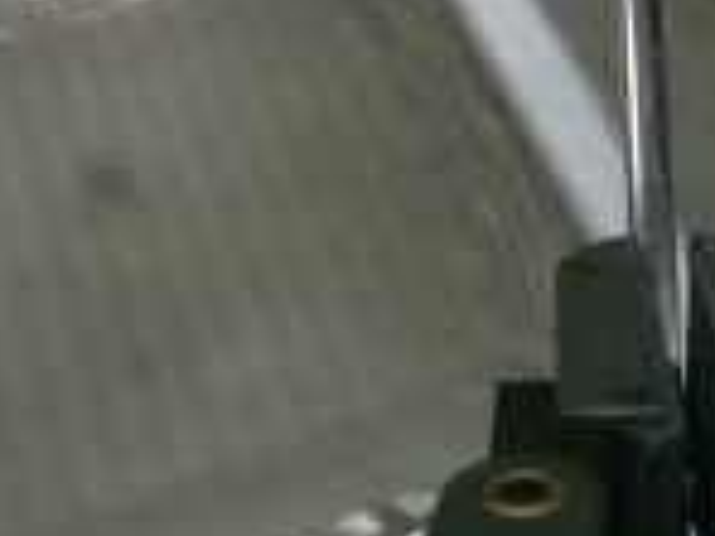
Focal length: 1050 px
Let me know the depth of the spot at pixel 292,171.
A) 0.28 m
B) 1.02 m
C) 0.53 m
A
From this vantage point, how far off is the spot at pixel 219,205?
A) 0.86 m
B) 1.53 m
C) 0.27 m
D) 0.49 m
C
Work out how far the spot at pixel 287,388 is from the camera's viewpoint.
A) 0.05 m
B) 0.25 m
C) 0.11 m
B
